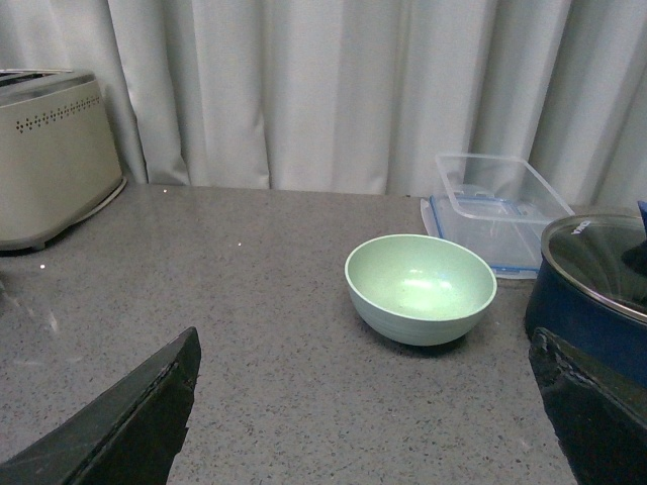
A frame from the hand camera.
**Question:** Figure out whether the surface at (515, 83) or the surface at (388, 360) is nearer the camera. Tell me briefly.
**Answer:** The surface at (388, 360), I think.

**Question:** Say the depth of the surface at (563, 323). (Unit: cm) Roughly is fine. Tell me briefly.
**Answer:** Maybe 33 cm.

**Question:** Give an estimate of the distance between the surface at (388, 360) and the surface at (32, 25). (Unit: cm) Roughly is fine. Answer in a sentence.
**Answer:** My estimate is 70 cm.

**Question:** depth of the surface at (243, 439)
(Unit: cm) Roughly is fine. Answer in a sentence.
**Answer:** That's 29 cm.

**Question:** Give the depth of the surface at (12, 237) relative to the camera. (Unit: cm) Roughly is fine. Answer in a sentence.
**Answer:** Its depth is about 48 cm.

